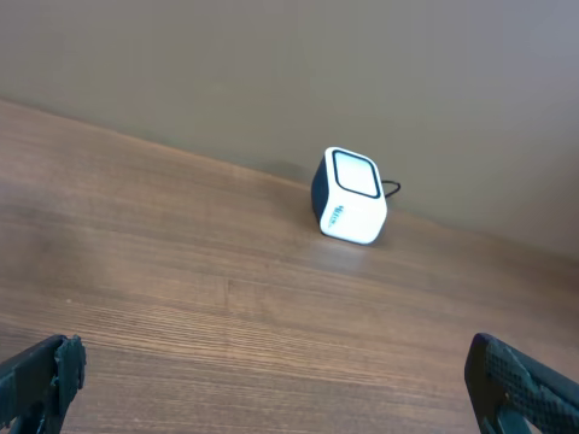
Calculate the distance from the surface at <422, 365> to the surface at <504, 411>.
roughly 336 mm
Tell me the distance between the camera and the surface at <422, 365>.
roughly 390 mm
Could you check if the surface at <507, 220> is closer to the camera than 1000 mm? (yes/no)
yes
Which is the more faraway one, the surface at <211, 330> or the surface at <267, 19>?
the surface at <267, 19>
